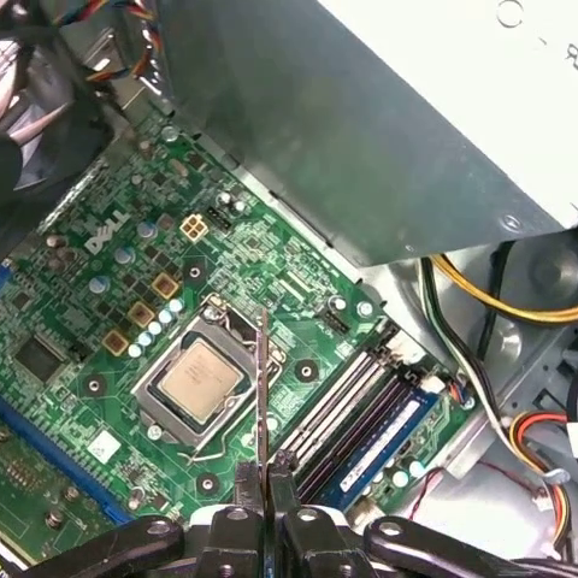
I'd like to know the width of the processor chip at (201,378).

Roughly 2.9 cm

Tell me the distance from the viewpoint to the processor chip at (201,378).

Roughly 23.3 cm

